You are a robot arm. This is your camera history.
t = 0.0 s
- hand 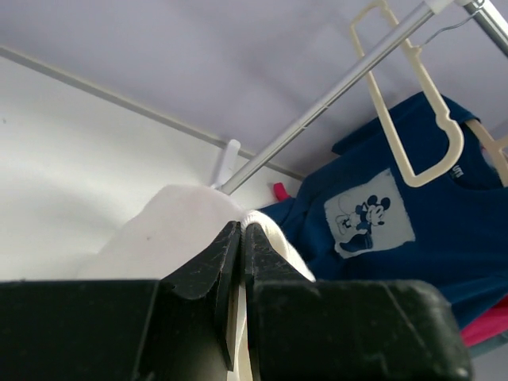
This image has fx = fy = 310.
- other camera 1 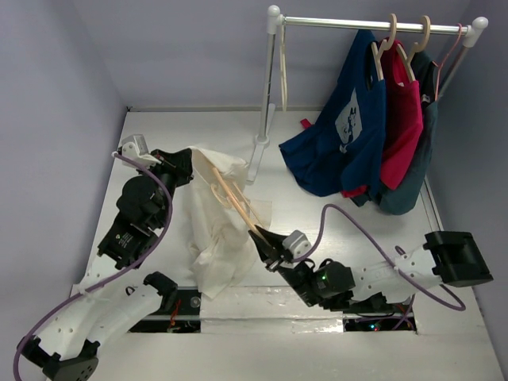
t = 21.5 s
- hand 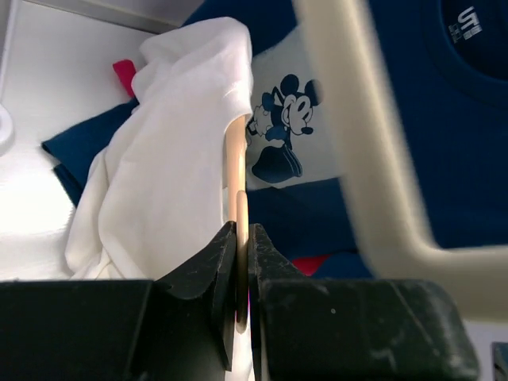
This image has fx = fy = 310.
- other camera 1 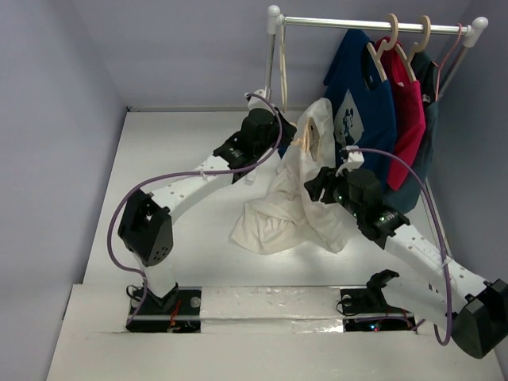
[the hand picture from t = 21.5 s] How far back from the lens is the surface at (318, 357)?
Approx. 2.9 cm
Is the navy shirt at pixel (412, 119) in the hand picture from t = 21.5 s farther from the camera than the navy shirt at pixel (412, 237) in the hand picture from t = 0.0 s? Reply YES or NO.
NO
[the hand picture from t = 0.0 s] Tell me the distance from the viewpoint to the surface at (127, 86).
Approx. 61.9 cm
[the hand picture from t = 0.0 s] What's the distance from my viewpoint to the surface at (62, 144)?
Approx. 50.2 cm
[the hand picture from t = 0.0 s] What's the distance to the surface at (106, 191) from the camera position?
Approx. 50.5 cm
